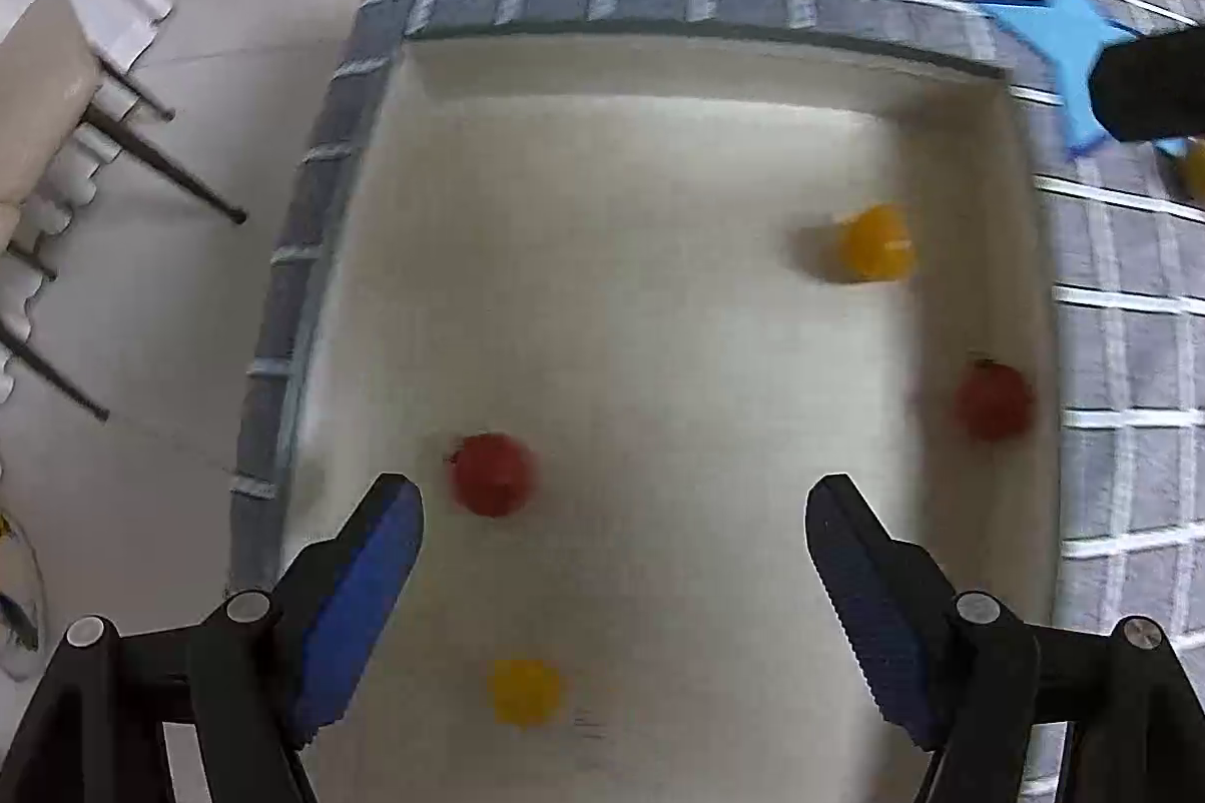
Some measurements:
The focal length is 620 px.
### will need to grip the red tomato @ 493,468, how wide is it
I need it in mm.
21 millimetres

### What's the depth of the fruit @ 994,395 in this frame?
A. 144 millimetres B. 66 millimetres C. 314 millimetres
A

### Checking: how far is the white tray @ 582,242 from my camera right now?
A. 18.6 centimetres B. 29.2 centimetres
A

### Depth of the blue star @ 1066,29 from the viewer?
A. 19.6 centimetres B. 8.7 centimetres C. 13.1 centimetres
A

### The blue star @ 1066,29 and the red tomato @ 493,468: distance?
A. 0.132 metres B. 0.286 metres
B

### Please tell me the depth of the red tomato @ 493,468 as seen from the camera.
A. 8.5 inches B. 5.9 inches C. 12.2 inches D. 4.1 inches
B

